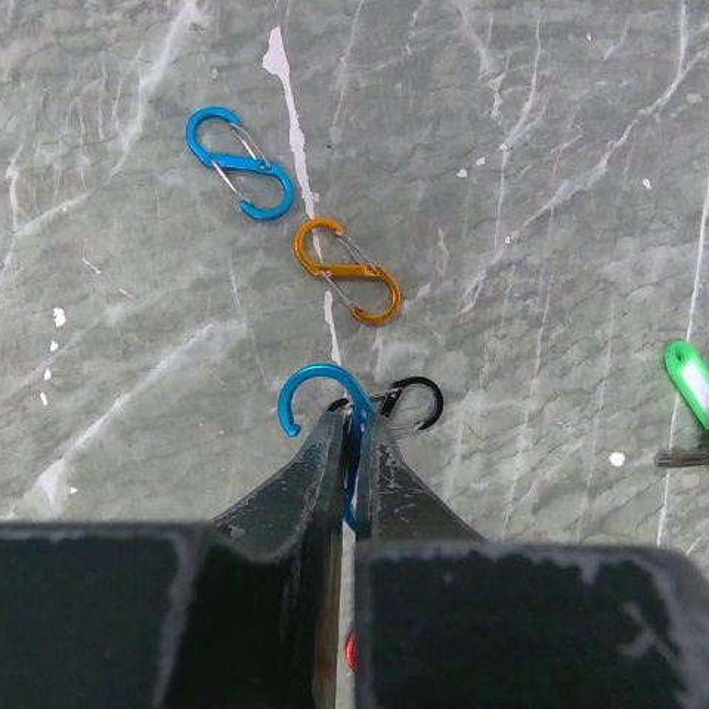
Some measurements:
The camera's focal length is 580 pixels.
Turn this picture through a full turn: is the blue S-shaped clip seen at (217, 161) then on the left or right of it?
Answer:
Left
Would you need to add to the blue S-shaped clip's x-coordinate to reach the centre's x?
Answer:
Yes
